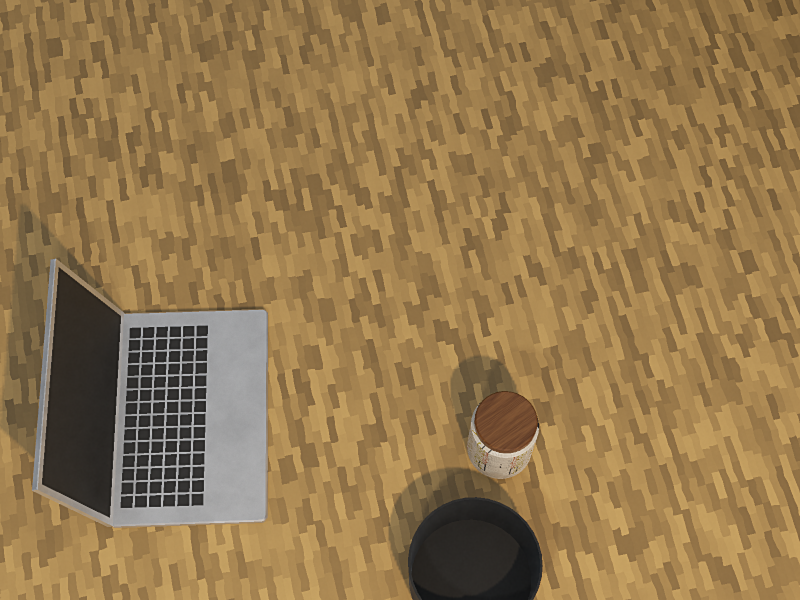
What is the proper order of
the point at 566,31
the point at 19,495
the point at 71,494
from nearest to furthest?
the point at 71,494, the point at 19,495, the point at 566,31

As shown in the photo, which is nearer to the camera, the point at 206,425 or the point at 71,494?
the point at 71,494

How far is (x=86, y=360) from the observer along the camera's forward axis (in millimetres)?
1752

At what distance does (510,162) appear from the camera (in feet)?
6.569

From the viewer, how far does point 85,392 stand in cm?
173.6

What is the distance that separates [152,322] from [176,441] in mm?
184

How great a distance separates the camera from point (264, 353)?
6.093 ft

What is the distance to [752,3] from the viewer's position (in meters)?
2.128

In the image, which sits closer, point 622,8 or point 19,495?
point 19,495

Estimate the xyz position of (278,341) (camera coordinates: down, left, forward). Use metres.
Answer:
(0.059, 0.174, 1.878)

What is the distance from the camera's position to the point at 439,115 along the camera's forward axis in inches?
80.14

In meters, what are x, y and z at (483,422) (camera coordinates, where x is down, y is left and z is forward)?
(0.159, -0.108, 1.703)

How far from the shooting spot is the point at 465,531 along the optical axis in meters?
1.763

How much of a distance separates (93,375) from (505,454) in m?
0.561

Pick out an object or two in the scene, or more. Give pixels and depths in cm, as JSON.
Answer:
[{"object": "laptop", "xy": [151, 411], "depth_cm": 182.0}]

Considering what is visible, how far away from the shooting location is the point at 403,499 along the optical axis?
1784 millimetres

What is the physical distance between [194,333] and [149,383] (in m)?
0.096

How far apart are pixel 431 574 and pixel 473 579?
56 mm
